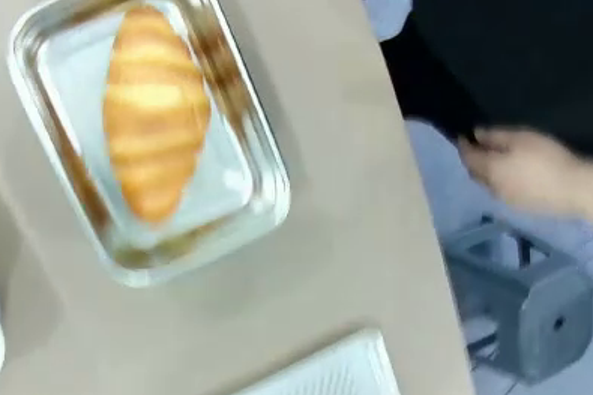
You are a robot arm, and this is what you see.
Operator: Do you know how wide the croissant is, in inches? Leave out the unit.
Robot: 2.6
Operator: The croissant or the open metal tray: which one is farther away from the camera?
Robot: open metal tray
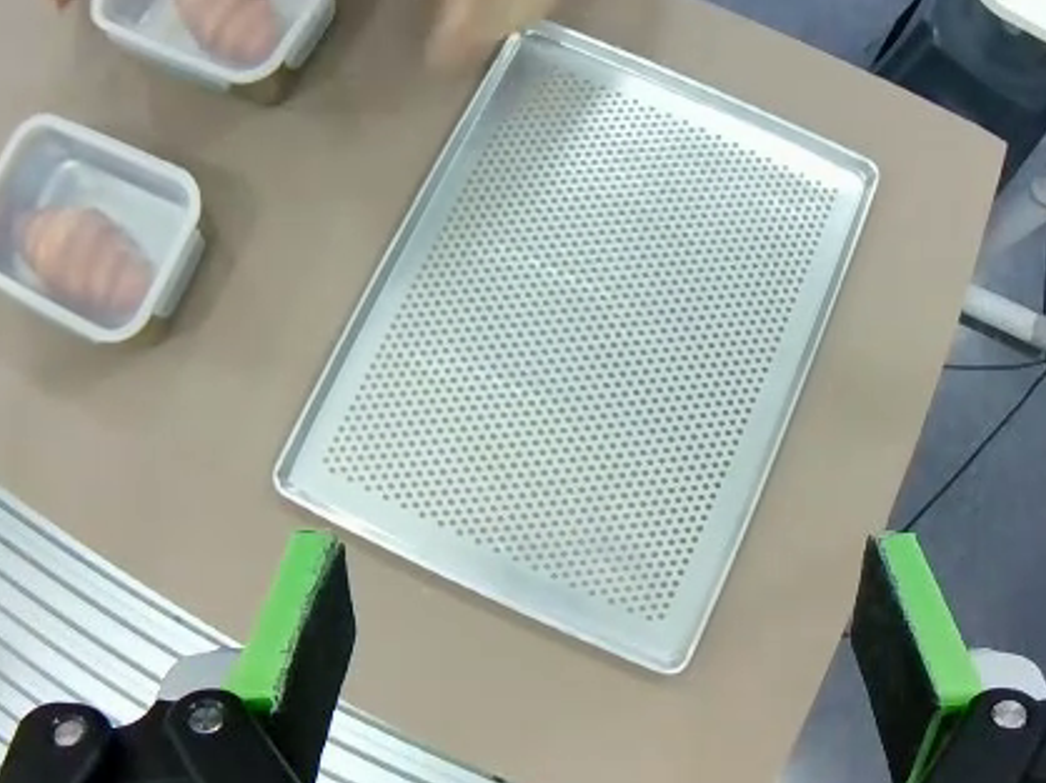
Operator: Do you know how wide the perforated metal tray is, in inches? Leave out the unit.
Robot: 12.2
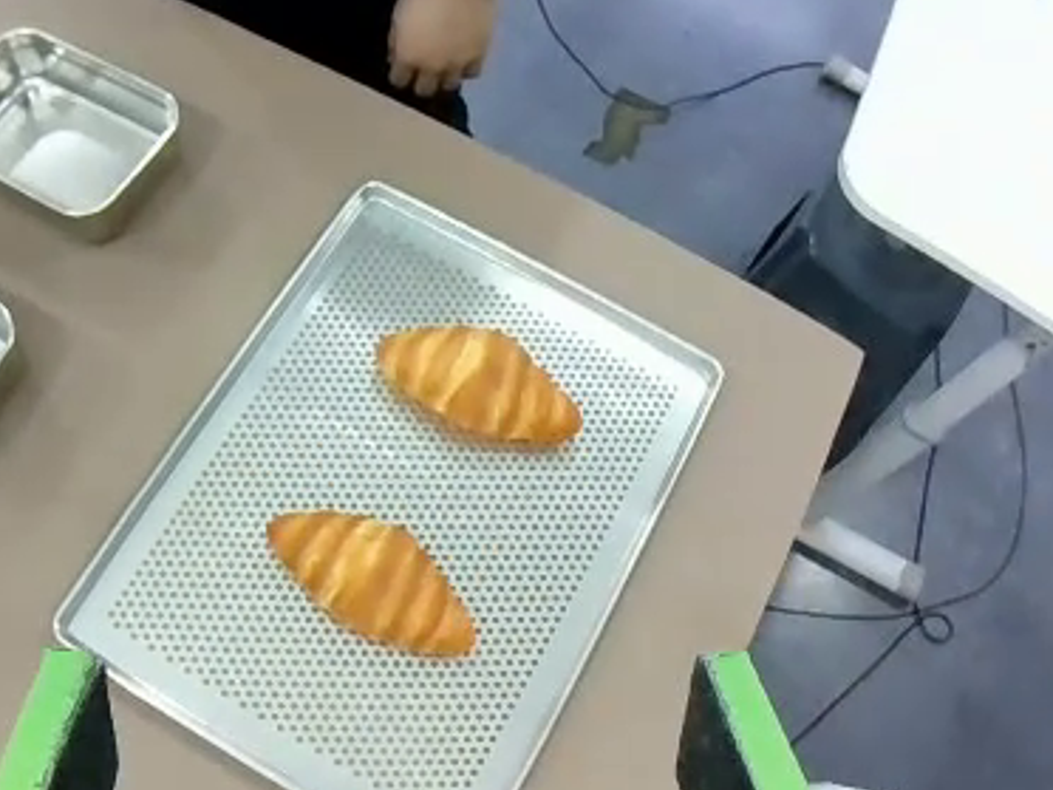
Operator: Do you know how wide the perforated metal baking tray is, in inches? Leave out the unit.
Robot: 12.2
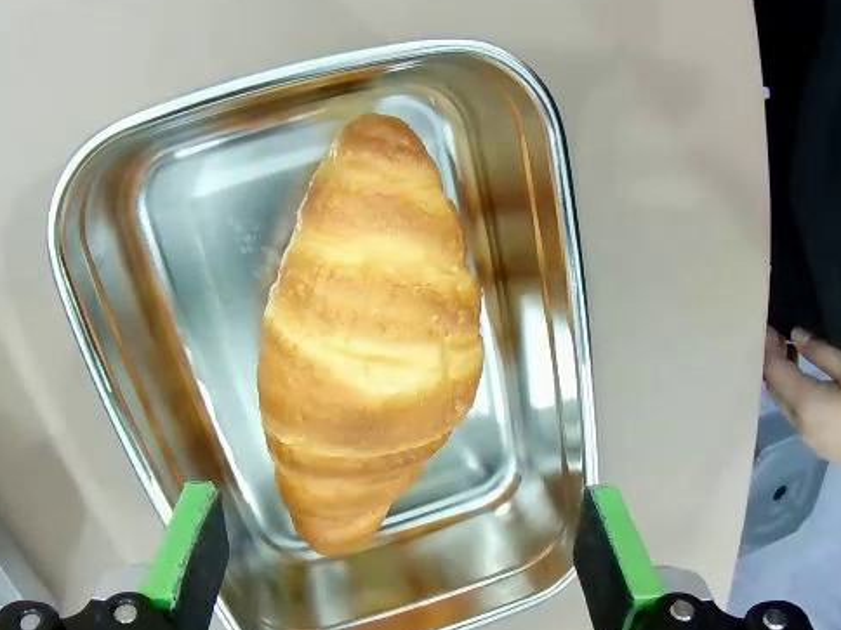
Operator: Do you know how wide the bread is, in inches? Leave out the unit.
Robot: 2.5
